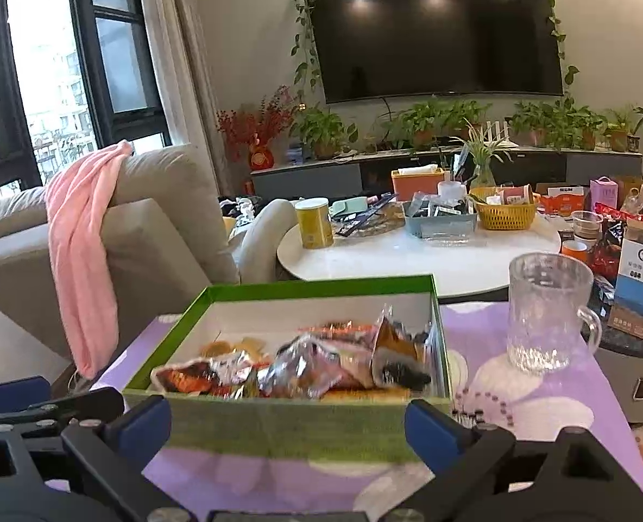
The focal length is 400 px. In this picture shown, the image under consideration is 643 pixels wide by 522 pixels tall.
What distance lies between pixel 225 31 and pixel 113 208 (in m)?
2.291

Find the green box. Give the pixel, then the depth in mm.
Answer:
(283,427), 286 mm

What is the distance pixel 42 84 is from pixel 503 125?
8.395ft

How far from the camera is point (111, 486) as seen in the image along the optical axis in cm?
5.5

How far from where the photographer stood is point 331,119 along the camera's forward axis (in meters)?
2.345

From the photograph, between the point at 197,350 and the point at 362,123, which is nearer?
the point at 197,350

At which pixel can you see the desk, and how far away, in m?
(527, 422), 0.298 m

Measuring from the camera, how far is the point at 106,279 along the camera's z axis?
0.575 meters

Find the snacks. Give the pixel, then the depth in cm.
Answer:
[295, 371], 31.3 cm

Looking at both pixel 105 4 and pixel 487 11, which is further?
pixel 487 11

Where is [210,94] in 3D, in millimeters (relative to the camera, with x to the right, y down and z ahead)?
(-693, -1102, 2413)

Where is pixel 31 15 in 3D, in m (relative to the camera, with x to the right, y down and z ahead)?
(-1.223, -1.147, 1.186)

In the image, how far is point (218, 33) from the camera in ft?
7.690

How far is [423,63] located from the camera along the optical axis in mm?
2259

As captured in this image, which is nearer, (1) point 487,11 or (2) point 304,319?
(2) point 304,319

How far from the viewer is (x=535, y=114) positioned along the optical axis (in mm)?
2209

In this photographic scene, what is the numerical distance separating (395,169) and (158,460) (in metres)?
2.303

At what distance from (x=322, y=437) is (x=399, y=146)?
2.316 metres

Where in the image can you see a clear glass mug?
[546, 314]

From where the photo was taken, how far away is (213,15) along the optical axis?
2.297 metres

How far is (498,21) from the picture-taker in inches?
81.22
